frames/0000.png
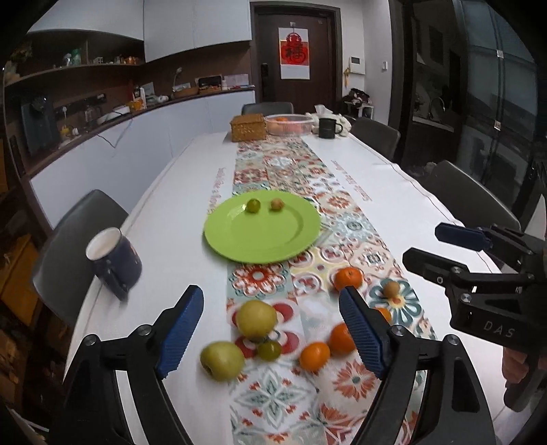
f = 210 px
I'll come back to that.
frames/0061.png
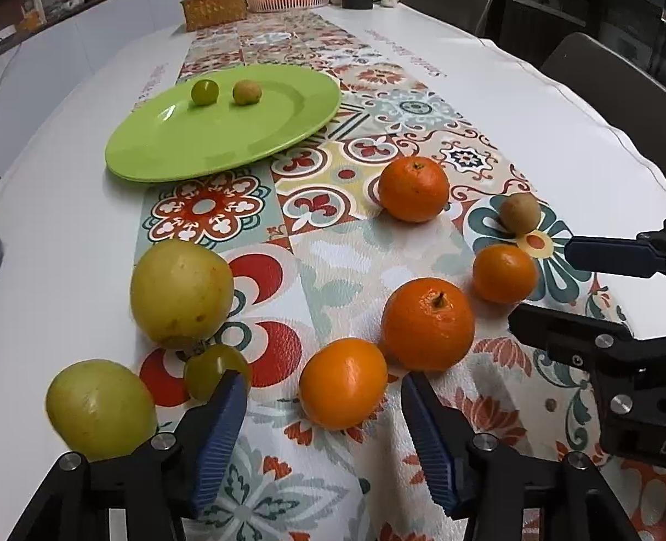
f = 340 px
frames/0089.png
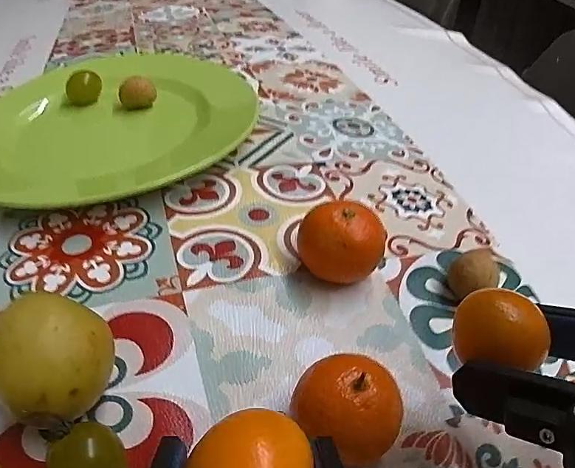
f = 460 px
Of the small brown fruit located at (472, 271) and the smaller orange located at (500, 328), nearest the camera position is the smaller orange.
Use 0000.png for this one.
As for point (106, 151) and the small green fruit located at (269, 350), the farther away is point (106, 151).
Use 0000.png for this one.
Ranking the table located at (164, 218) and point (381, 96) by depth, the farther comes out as point (381, 96).
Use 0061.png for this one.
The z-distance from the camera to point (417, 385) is 103 mm.
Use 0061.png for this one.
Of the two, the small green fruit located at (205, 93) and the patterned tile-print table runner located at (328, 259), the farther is the small green fruit.
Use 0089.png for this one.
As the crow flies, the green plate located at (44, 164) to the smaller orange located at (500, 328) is 271 mm.
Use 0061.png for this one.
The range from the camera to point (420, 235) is 191 mm.
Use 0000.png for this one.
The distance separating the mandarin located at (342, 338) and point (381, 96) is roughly 2234 mm.
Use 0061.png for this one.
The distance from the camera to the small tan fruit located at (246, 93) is 279 mm.
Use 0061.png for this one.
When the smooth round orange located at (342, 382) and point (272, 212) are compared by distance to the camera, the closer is the smooth round orange located at (342, 382).
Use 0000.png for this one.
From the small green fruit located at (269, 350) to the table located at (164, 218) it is 388 mm.
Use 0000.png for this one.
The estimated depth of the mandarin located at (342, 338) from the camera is 203 mm.
